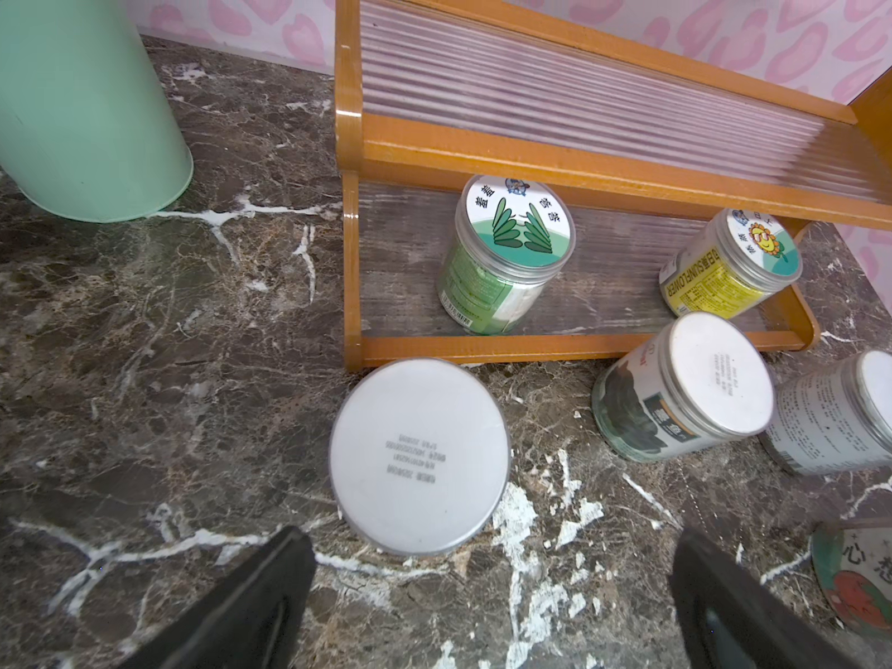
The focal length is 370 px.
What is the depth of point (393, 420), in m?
0.18
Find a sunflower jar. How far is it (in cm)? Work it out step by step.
Pixel: (741, 260)
Opposite edges: (704, 228), (751, 307)
Size in the image = sqrt((751 - 704)**2 + (307 - 228)**2) = 92 px
Real size ~ 7.9 cm
Depth = focal length * real size / size in the image = 370 * 7.9 / 92 = 31.8 cm
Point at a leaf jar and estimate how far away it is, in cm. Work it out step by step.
Pixel: (514, 242)
Opposite edges: (452, 244), (559, 272)
Size in the image = sqrt((559 - 452)**2 + (272 - 244)**2) = 111 px
Real size ~ 7.3 cm
Depth = focal length * real size / size in the image = 370 * 7.3 / 111 = 24.3 cm
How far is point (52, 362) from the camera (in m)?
0.23
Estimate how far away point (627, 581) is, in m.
0.27
